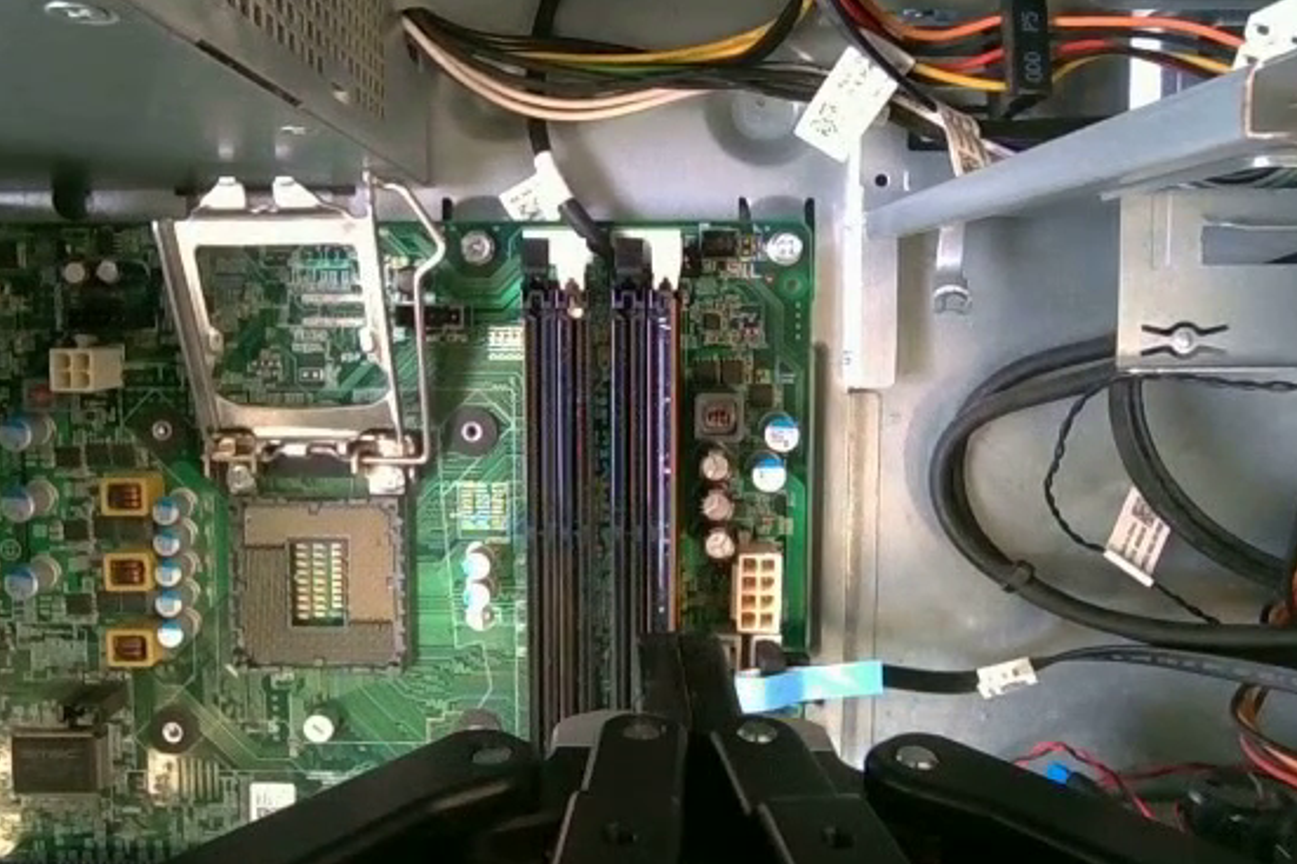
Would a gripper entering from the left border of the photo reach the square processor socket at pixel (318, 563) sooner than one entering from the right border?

yes

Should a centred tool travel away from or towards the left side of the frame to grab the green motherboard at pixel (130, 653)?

towards

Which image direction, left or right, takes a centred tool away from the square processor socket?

right

